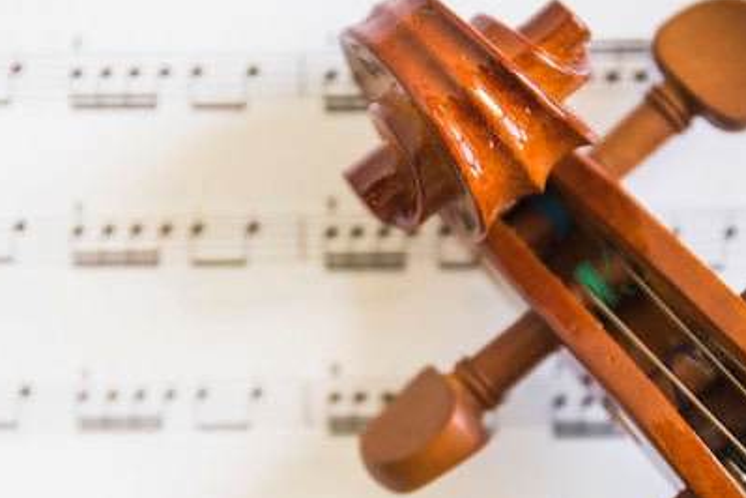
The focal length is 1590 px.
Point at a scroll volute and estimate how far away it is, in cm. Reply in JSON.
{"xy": [462, 109], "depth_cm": 23.6}
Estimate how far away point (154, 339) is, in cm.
30.0
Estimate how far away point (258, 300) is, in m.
0.300
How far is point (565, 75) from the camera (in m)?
0.240
